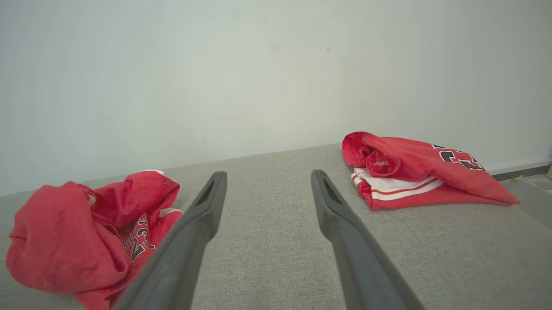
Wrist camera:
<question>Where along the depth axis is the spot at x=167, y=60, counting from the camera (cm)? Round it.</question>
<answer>The depth is 55 cm.</answer>
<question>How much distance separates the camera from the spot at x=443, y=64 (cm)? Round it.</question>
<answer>About 60 cm from the camera.</answer>
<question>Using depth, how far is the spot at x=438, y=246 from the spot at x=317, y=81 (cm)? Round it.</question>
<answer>Estimated: 49 cm.</answer>
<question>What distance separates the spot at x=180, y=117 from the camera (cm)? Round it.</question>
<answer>Roughly 61 cm from the viewpoint.</answer>
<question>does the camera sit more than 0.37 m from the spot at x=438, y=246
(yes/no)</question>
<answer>No</answer>
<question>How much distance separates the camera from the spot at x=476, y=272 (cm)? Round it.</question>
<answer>It's roughly 19 cm from the lens.</answer>
